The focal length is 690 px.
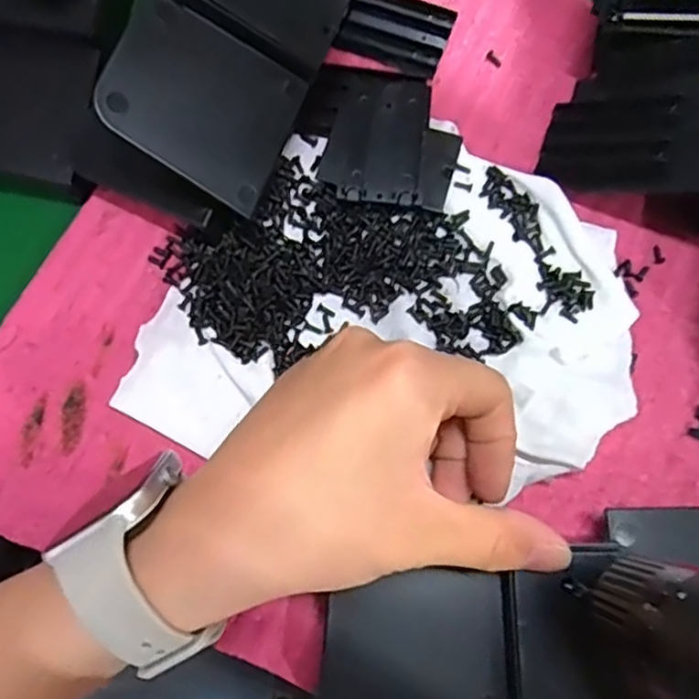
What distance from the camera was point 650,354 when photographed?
282 millimetres

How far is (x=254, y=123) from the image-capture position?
273mm

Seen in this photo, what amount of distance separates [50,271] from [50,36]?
10.2 cm

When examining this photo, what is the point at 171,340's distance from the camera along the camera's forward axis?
0.911ft

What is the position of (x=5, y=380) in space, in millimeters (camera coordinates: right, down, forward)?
(-139, 12, 277)

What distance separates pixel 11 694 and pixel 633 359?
25.4 centimetres

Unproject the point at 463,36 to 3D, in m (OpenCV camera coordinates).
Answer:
(0.053, -0.145, 0.316)

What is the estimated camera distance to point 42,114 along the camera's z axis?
0.984 feet

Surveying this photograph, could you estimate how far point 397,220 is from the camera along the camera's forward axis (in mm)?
292

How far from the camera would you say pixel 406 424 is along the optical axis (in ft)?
0.654

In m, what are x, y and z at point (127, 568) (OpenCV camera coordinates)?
(-0.063, 0.062, 0.194)

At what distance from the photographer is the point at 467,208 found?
29.1cm

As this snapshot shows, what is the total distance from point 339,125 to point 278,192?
0.128ft

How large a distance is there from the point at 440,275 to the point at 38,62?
0.196m

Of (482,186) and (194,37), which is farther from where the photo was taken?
(482,186)

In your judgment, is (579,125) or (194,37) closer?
(194,37)

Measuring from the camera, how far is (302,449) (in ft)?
0.645

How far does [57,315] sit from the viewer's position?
11.13 inches

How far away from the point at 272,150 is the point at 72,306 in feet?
0.342

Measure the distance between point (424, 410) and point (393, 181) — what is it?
0.122 metres
